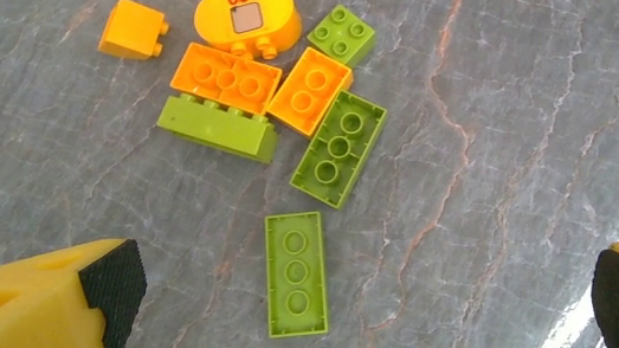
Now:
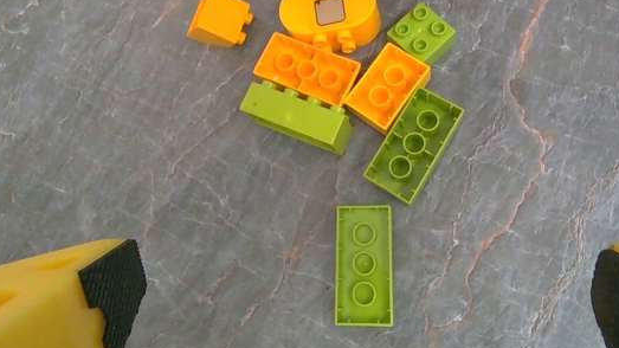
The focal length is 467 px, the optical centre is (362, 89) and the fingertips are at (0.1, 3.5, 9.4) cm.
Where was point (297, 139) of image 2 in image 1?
[222, 151]
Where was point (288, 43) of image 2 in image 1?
[205, 52]
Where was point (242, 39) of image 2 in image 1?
[158, 51]
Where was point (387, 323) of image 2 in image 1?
[322, 330]
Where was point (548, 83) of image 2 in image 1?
[468, 77]
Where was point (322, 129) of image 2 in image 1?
[244, 140]
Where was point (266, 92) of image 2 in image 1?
[185, 106]
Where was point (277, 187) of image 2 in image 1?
[204, 202]
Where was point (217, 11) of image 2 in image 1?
[128, 23]
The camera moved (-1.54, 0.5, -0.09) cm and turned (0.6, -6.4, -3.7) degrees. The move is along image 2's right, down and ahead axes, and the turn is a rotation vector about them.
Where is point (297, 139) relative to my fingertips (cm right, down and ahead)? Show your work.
In image 1: (222, 151)
Lens distortion: small
Corrected for the turn = (222, 151) rotated by (-0.6, 6.4, 3.7) degrees = (273, 147)
Shift in x = 273 - 297 = -24 px
Pixels from centre = 273 - 362 = -89 px
Depth = (focal length * move right - pixels from centre * move ahead) / shift = (467 * (-1.54) - (-89) * (-0.09)) / (-24) = (-719.18 - 8.01) / (-24) = -727.19 / (-24) = 30.3 cm
Right of the camera = (x - centre x) * depth / focal length = (297 - 362) * 30.3 / 467 = -4.2 cm
Down from the camera = (y - centre y) * depth / focal length = (139 - 89) * 30.3 / 467 = 3.2 cm
Offset = (right, down, depth) - fingertips = (-4.2, 3.2, 30.3) - (0.1, 3.5, 9.4) = (-4.3, -0.3, 20.9) cm
Is that point where the fingertips would close? no
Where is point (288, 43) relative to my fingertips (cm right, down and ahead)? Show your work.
In image 1: (205, 52)
Lens distortion: small
Corrected for the turn = (205, 52) rotated by (-0.6, 6.4, 3.7) degrees = (264, 50)
Shift in x = 264 - 288 = -24 px
Pixels from centre = 264 - 362 = -98 px
Depth = (focal length * move right - pixels from centre * move ahead) / shift = (467 * (-1.54) - (-98) * (-0.09)) / (-24) = (-719.18 - 8.82) / (-24) = -728 / (-24) = 30.3 cm
Right of the camera = (x - centre x) * depth / focal length = (288 - 362) * 30.3 / 467 = -4.8 cm
Down from the camera = (y - centre y) * depth / focal length = (43 - 89) * 30.3 / 467 = -3.0 cm
Offset = (right, down, depth) - fingertips = (-4.8, -3.0, 30.3) - (0.1, 3.5, 9.4) = (-4.9, -6.5, 20.9) cm
Is that point where the fingertips would close? no
